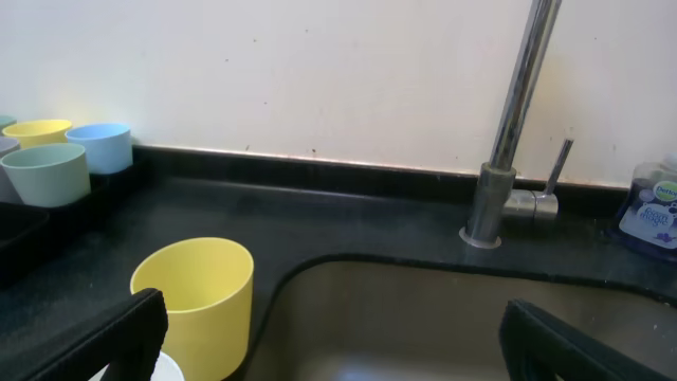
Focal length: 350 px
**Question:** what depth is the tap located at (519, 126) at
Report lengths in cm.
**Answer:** 34.3

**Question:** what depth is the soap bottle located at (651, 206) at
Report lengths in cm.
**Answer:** 39.0

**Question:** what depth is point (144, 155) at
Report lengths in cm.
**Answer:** 51.0

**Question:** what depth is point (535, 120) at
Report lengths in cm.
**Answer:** 44.1

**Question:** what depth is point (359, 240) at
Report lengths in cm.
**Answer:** 40.1

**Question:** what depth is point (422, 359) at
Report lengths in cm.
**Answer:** 27.5

